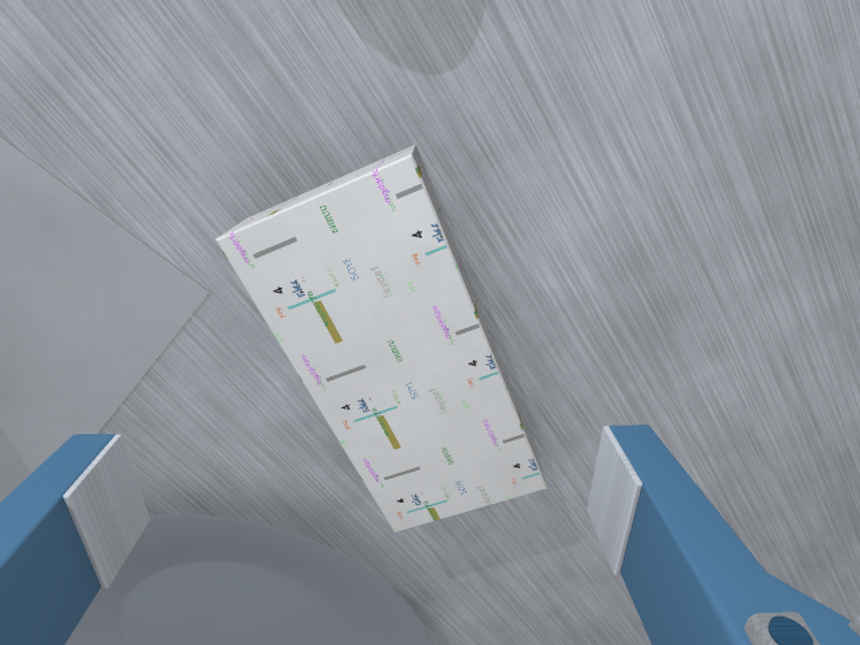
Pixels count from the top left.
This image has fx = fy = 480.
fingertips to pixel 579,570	0.11m to the right, 0.19m down, 0.12m forward
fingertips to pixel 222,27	0.06m to the left, 0.10m up, 0.13m forward
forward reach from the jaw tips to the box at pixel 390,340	0.09m
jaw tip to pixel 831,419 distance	0.26m
